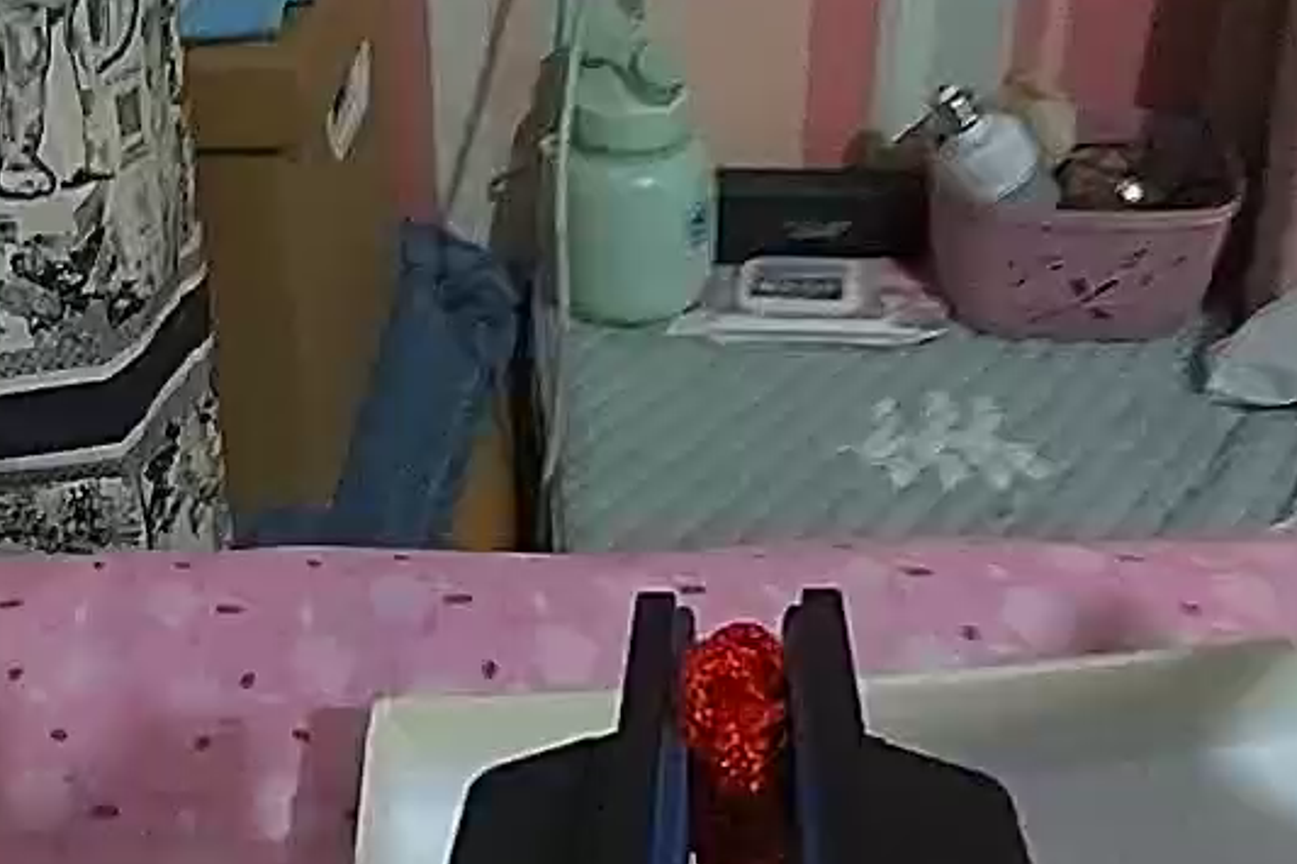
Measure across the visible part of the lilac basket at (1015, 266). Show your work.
Real size ≈ 18.6 cm
Edges: (933, 267), (1222, 251)
Size in pixels = √((1222 - 933)² + (267 - 251)²) = 289 px
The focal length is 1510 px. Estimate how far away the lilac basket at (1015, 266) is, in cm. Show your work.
Distance = focal length · real size / size in pixels = 1510 · 18.6 / 289 = 97.2 cm
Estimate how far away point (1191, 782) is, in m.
0.29
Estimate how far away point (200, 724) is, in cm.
29.0
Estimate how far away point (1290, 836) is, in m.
0.28
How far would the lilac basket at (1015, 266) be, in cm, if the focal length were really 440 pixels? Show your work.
Distance = focal length · real size / size in pixels = 440 · 18.6 / 289 = 28.3 cm
